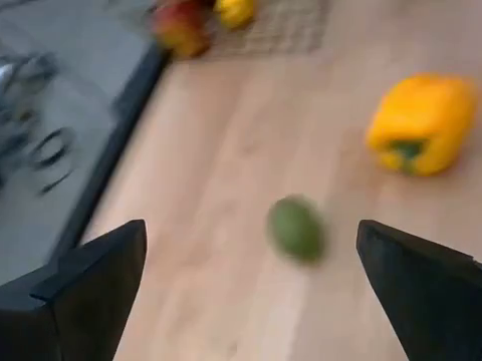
<question>With image rows numbered from the top starting at zero, is the row number of the smooth green oval fruit at [295, 229] larger than that of the yellow pepper at [423, 120]? Format: JSON</question>
<answer>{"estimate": "yes"}</answer>
<question>Going straight to the yellow pepper at [423, 120] from the smooth green oval fruit at [295, 229], does the wrist move toward the image's left or right side? Format: JSON</question>
<answer>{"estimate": "right"}</answer>
<question>Would pushing the yellow pepper at [423, 120] to the left, as seen from the camera, move it toward the smooth green oval fruit at [295, 229]? Format: JSON</question>
<answer>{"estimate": "yes"}</answer>
